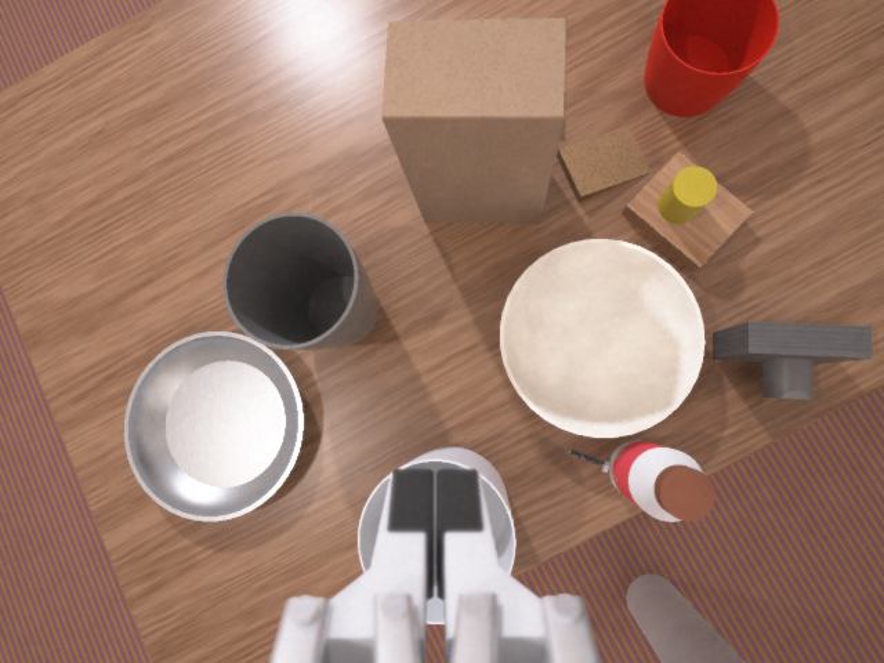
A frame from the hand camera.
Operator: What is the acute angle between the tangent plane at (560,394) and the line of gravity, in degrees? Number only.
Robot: 47
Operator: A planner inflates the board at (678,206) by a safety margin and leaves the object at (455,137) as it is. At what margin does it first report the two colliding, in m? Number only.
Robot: 0.066
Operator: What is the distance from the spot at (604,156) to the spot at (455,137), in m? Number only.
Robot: 0.189
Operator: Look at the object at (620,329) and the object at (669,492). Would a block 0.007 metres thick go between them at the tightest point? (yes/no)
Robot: yes
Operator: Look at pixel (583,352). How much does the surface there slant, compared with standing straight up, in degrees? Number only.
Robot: 90
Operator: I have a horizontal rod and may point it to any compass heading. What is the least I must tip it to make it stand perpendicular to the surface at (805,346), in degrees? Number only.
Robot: 90
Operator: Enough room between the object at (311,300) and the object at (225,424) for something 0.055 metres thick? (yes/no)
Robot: no
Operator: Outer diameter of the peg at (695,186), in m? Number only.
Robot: 0.030
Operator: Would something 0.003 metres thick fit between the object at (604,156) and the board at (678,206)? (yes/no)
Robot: yes
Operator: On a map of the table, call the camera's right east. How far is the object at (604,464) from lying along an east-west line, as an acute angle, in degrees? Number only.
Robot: 22
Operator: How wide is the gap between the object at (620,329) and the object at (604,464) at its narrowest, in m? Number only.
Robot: 0.030
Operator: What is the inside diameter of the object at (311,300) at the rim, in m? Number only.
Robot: 0.083
